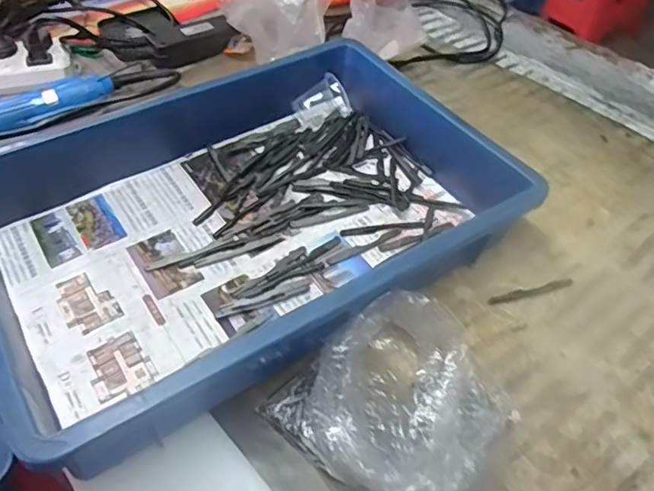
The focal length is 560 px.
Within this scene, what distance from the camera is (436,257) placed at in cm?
42.4

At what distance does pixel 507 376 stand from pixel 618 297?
14.1 centimetres

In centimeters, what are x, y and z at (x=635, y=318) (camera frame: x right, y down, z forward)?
(26.1, 6.1, 48.7)

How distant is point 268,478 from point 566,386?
0.23m

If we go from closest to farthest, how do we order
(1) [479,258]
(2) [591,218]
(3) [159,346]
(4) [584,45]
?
(3) [159,346], (1) [479,258], (2) [591,218], (4) [584,45]

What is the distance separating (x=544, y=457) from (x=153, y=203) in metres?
0.39

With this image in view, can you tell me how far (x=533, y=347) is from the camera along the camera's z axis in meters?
0.46

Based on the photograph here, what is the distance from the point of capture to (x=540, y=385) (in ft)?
1.45

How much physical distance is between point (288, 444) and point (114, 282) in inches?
7.61

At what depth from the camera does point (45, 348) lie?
419 mm

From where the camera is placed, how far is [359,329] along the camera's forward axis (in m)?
0.41

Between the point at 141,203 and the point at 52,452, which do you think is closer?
the point at 52,452

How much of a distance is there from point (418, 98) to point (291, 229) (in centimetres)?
20.3

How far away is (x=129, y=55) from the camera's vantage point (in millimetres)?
664

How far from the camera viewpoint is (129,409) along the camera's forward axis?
0.32 meters

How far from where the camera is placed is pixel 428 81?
0.70 m

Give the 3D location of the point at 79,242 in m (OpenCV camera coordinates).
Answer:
(-0.219, -0.003, 0.488)

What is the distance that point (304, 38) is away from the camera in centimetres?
67.3

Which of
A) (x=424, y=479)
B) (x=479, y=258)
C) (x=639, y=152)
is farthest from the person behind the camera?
(x=639, y=152)

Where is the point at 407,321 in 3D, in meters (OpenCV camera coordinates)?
(0.060, 0.056, 0.427)

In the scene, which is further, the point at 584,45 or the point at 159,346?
the point at 584,45

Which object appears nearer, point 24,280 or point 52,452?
point 52,452

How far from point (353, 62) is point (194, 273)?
12.07 inches
